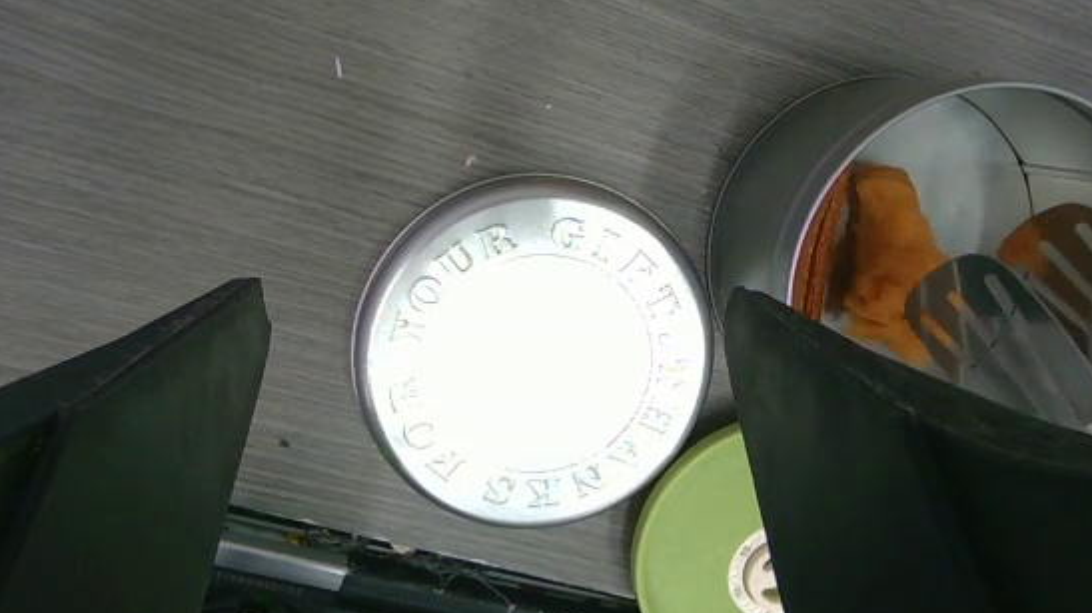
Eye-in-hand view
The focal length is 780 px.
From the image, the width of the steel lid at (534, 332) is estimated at 13.1 cm.
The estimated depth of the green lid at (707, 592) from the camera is 30.8 cm.
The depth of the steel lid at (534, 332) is 27.8 cm.
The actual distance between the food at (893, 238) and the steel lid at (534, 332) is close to 13.0 cm.
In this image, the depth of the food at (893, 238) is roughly 27.1 cm.
